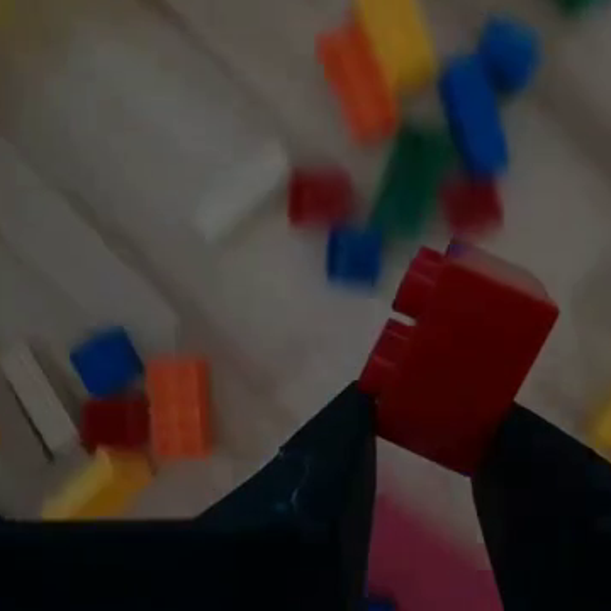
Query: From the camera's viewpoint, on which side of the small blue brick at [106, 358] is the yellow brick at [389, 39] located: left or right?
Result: Right.
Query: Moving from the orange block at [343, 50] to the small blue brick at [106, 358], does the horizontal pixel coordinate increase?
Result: No.
